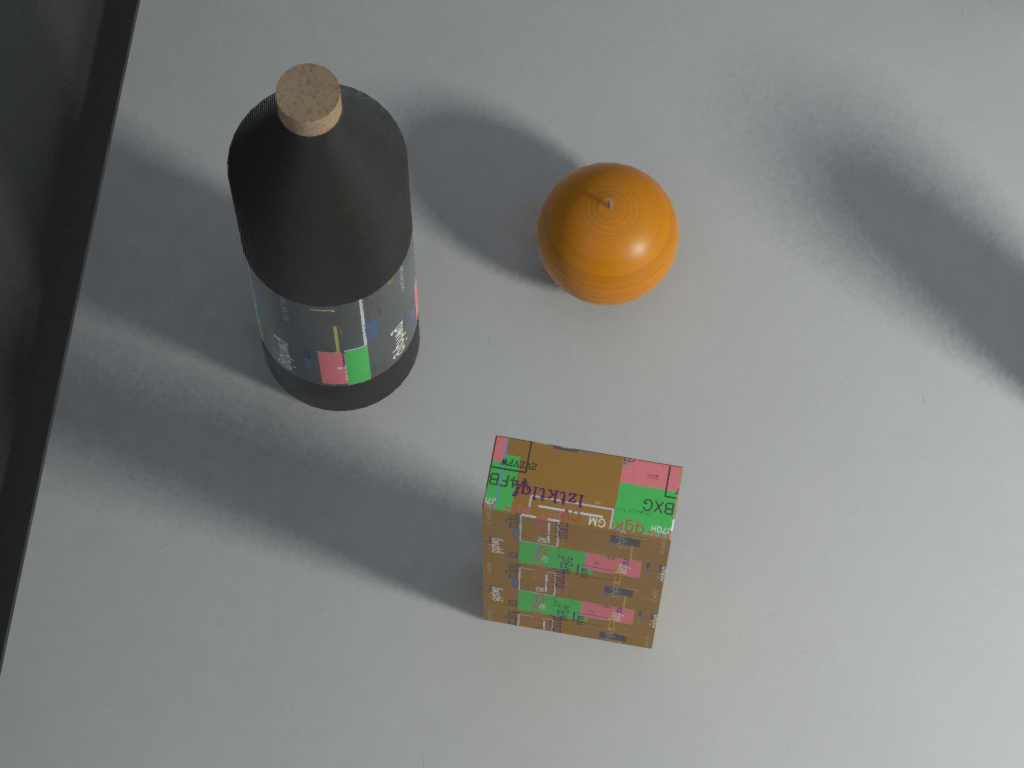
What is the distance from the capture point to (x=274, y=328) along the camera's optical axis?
157.0cm

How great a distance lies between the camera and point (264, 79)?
172.7 centimetres

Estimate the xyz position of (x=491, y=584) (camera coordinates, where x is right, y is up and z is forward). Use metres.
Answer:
(-0.011, -0.104, 1.549)

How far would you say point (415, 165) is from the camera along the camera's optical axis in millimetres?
1709

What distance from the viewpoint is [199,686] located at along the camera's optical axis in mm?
1601

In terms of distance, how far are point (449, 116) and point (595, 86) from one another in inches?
3.40

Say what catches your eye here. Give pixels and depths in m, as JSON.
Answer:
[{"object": "box", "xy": [576, 540], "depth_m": 1.453}]

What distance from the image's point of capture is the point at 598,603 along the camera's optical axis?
1.546 metres

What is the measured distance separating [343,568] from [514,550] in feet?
0.550

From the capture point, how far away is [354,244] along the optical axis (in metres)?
1.446

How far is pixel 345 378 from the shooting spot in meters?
1.609

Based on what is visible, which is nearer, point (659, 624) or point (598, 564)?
point (598, 564)

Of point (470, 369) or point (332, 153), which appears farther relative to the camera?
point (470, 369)

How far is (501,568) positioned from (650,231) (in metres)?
0.220

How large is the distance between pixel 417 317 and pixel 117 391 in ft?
0.573

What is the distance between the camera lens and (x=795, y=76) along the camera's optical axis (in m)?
1.729

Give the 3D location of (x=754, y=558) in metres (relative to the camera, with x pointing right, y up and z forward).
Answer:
(0.132, -0.095, 1.627)
